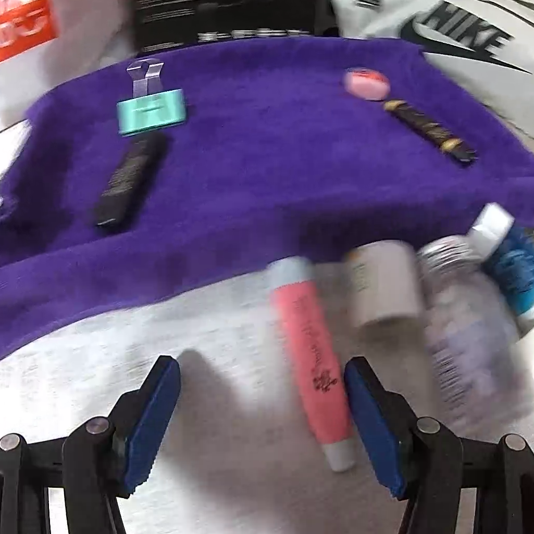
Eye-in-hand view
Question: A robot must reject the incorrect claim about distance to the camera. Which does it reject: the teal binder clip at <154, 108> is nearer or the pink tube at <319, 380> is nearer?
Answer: The teal binder clip is nearer

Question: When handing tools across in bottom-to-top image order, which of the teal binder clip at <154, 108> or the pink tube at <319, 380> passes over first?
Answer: The pink tube

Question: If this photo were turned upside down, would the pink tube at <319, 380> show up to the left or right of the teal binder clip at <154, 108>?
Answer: Left

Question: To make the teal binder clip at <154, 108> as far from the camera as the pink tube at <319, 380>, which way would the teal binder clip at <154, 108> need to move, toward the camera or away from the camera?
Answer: Toward the camera

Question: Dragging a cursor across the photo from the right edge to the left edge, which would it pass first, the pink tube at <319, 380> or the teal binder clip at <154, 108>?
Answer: The pink tube

